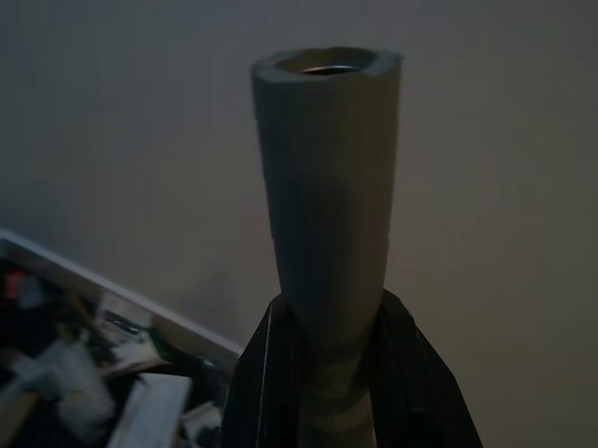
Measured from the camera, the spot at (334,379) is 8.3 cm away.
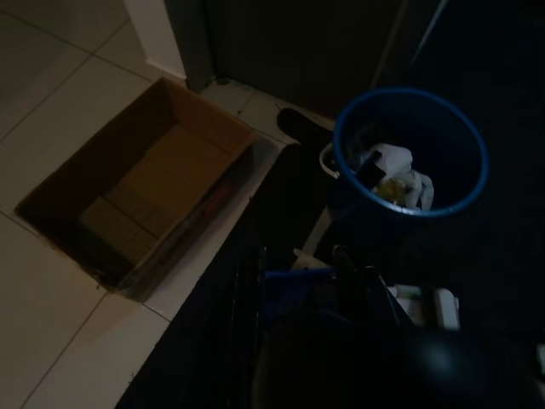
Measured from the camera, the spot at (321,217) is 84.4 cm away.
